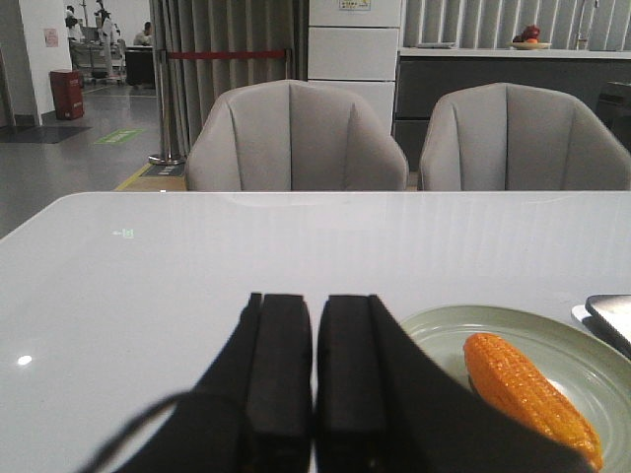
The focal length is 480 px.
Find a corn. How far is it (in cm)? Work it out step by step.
Pixel: (529, 395)
Edge pixels: (463, 346), (603, 450)
Apparent size = √((603 − 463)² + (450 − 346)²) = 174 px
Real size ≈ 11.8 cm
Distance = focal length × real size / apparent size = 480 × 11.8 / 174 = 32.6 cm
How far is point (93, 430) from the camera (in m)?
0.345
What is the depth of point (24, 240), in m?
0.647
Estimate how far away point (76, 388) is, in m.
0.385
